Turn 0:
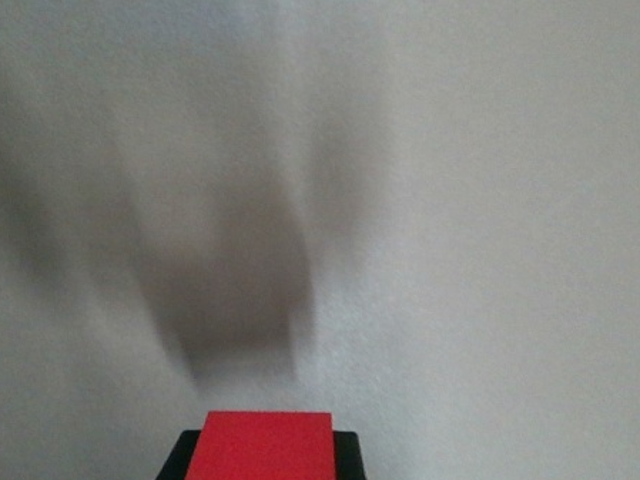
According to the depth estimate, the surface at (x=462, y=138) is 177 millimeters from the camera.
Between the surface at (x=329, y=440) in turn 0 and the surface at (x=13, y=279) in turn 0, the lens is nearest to the surface at (x=329, y=440) in turn 0.
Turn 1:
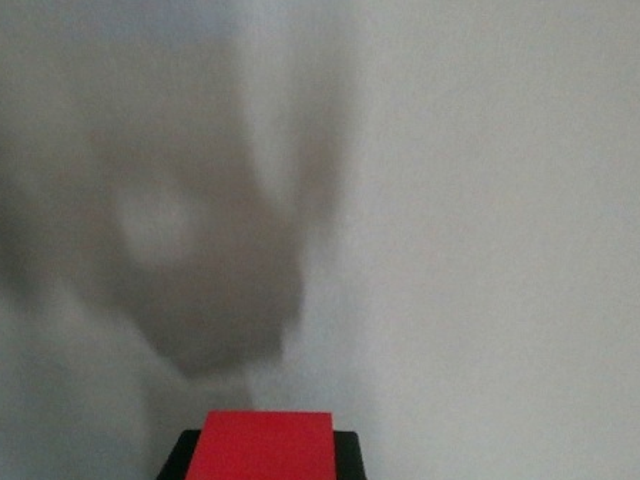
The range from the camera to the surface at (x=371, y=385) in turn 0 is 199 millimeters.
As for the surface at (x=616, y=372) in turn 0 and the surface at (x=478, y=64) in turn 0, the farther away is the surface at (x=616, y=372) in turn 0.
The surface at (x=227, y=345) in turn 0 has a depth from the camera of 188 millimeters.
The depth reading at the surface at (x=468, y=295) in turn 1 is 200 millimeters.
